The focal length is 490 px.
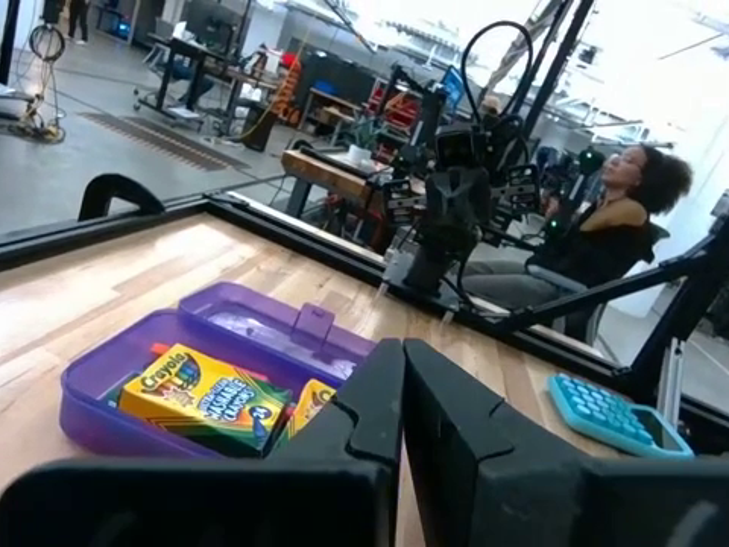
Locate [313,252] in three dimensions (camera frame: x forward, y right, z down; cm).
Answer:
(78.5, -8.1, -3.3)

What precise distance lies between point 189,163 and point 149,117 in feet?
4.77

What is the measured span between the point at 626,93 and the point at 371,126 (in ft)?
11.51

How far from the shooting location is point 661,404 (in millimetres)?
674

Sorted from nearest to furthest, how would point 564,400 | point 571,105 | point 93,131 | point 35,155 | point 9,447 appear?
point 9,447, point 564,400, point 35,155, point 93,131, point 571,105

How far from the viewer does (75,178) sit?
313.8 cm

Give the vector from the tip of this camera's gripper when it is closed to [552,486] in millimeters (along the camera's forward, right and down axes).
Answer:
(-66, 7, -1)

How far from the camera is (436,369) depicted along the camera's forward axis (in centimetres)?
8.6

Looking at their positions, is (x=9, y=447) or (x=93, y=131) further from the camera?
(x=93, y=131)

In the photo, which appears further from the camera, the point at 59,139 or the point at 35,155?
the point at 59,139

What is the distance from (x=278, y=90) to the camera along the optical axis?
5079 millimetres

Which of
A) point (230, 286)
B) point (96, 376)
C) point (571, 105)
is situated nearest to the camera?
point (96, 376)

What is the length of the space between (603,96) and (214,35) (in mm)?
3942

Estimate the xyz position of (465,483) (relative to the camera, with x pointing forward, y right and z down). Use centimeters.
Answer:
(6.5, 1.3, 2.8)

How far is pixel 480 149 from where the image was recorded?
0.64 metres

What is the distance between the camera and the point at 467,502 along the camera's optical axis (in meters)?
0.06

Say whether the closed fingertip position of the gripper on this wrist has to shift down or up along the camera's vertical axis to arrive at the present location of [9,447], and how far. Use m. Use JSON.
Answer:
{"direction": "down", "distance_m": 0.082}

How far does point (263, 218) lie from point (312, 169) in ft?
3.24

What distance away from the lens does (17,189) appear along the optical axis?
269.2 centimetres

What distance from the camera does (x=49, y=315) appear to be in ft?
1.33

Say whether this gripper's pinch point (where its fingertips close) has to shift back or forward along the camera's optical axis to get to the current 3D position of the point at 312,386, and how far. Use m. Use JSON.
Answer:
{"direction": "forward", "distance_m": 0.281}

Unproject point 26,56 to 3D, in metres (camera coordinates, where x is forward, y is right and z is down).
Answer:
(3.774, -2.615, -1.675)

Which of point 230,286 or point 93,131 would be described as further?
point 93,131

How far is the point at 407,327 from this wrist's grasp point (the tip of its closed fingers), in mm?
571

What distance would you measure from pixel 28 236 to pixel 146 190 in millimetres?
189

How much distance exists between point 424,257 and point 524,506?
0.72 meters

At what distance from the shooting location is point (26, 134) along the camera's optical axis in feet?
11.57
